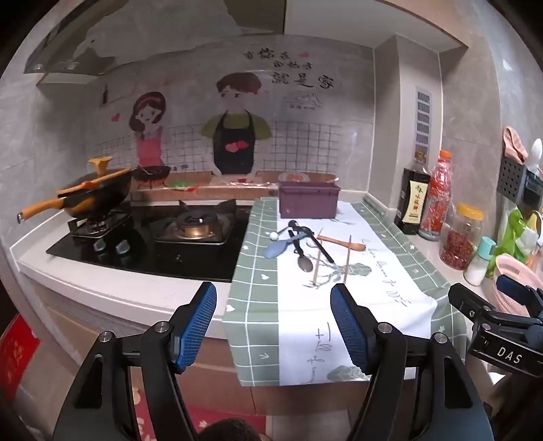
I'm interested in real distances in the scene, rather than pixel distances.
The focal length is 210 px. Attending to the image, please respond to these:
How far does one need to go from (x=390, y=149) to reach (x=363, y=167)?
0.589 ft

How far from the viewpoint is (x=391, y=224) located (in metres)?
0.583

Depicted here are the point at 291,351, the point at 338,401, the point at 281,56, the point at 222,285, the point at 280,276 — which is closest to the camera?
the point at 291,351

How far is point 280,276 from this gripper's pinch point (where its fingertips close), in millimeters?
281

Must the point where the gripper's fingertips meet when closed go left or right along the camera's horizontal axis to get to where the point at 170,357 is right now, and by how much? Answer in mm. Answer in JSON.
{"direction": "left", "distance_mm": 37}

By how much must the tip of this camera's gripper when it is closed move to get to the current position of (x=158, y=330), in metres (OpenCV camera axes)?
(-0.047, 0.007, -0.061)

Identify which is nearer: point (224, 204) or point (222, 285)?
point (222, 285)

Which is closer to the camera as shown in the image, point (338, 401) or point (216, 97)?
point (338, 401)

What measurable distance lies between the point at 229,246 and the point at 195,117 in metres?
0.554

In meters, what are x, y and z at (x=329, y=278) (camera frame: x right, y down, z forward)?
(0.114, 0.098, 0.400)

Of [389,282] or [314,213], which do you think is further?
[314,213]

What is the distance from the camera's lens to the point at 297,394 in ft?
1.551

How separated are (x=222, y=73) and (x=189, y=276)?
723 millimetres

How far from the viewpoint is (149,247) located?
0.469m

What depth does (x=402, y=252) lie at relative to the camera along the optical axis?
0.473 metres

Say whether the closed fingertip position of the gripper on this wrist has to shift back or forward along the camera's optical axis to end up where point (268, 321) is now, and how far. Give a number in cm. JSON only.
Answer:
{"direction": "forward", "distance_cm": 16.4}

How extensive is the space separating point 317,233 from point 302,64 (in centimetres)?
62.8

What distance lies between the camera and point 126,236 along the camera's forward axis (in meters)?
0.518

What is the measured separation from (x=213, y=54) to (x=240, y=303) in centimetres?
85.3

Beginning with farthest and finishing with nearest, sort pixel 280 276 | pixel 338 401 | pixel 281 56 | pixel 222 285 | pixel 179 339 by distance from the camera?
pixel 281 56 → pixel 338 401 → pixel 280 276 → pixel 222 285 → pixel 179 339

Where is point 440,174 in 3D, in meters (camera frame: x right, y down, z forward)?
(0.509, -0.167, 0.464)

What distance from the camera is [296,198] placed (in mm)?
634

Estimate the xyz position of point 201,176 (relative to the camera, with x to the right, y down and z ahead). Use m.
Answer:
(-0.287, -0.216, 0.796)

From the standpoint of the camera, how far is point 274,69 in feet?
1.995

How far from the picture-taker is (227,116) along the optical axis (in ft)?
2.273

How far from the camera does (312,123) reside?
70.3cm

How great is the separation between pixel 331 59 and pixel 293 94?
0.744ft
